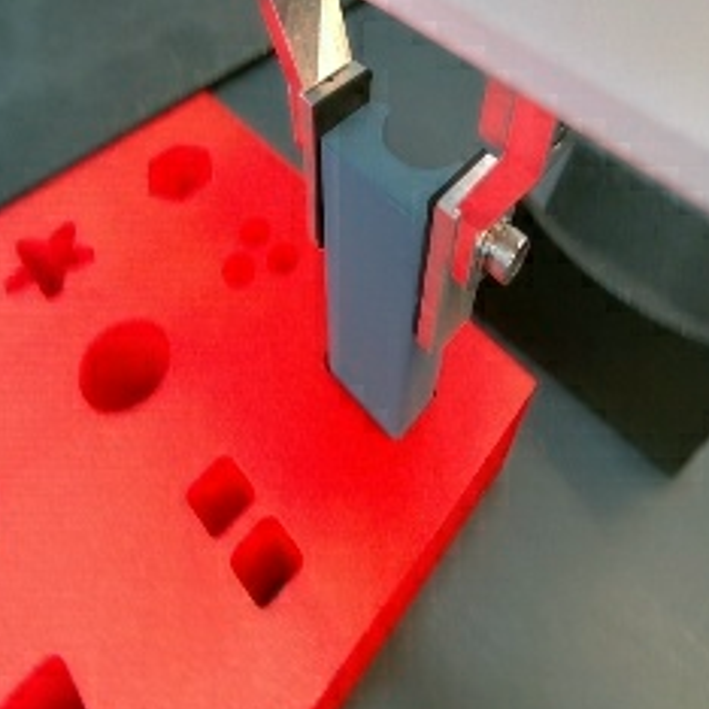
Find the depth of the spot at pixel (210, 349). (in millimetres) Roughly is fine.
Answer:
192 millimeters
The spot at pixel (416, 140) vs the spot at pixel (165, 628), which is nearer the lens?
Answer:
The spot at pixel (165, 628)
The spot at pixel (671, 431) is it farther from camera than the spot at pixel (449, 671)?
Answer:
Yep
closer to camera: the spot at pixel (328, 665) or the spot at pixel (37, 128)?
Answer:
The spot at pixel (328, 665)
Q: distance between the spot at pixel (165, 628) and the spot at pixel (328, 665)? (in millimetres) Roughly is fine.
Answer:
50 millimeters
